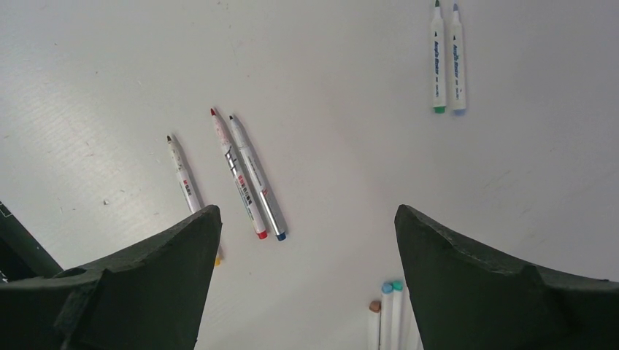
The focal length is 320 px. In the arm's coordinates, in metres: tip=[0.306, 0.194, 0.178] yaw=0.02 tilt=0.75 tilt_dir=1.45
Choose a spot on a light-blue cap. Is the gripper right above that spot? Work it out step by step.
Light-blue cap: at (387, 288)
Going straight down, the gripper lands at: (286, 167)
Offset right in the image: about 0.111 m
Offset up in the image: about -0.135 m
Image right, in the arm's axes = (cos(yaw), sin(yaw)) = (cos(0.02), sin(0.02)) = (1.000, 0.020)
Image up, in the arm's axes = (-sin(yaw), cos(yaw)) = (-0.020, 1.000)
Move = offset right * image right + offset up * image up = 0.111 * (1.000, 0.020) + (-0.135) * (-0.020, 1.000) = (0.114, -0.133) m
New position = tip + move = (0.306, 0.194) + (0.114, -0.133) = (0.420, 0.061) m
Length of the move = sqrt(0.114^2 + (-0.133)^2) = 0.175 m
Lined up (within 0.02 m)? 0.175 >= 0.02, so no
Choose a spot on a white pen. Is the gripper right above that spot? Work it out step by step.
White pen: at (265, 195)
Going straight down, the gripper lands at: (286, 167)
Offset right in the image: about -0.022 m
Offset up in the image: about -0.026 m
Image right, in the arm's axes = (cos(yaw), sin(yaw)) = (cos(0.02), sin(0.02)) = (1.000, 0.020)
Image up, in the arm's axes = (-sin(yaw), cos(yaw)) = (-0.020, 1.000)
Move = offset right * image right + offset up * image up = -0.022 * (1.000, 0.020) + (-0.026) * (-0.020, 1.000) = (-0.021, -0.026) m
New position = tip + move = (0.306, 0.194) + (-0.021, -0.026) = (0.285, 0.168) m
Length of the move = sqrt((-0.021)^2 + (-0.026)^2) = 0.033 m
Lined up (within 0.02 m)? 0.033 >= 0.02, so no
